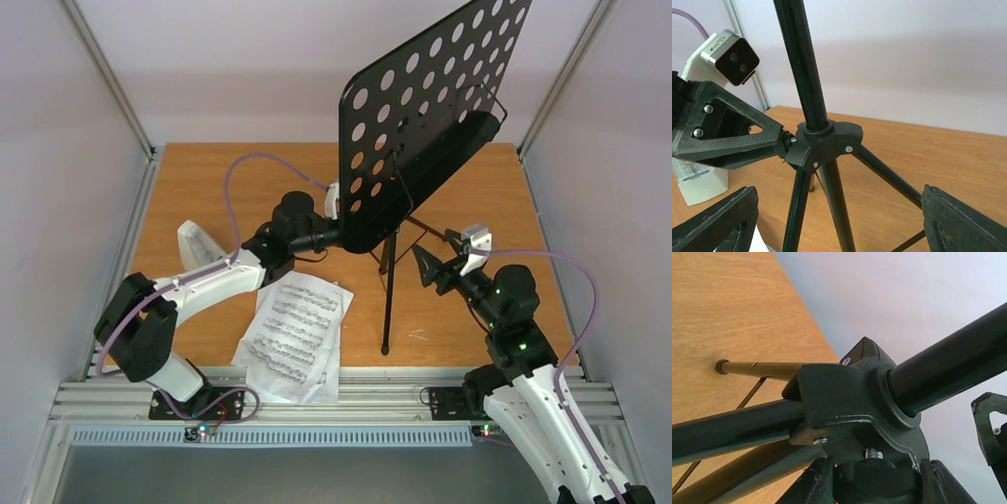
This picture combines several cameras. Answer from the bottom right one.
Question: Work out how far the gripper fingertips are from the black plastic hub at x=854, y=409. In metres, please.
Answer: The separation between the fingertips and the black plastic hub at x=854, y=409 measures 0.022 m.

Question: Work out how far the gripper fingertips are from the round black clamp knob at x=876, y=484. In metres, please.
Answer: The separation between the fingertips and the round black clamp knob at x=876, y=484 measures 0.011 m.

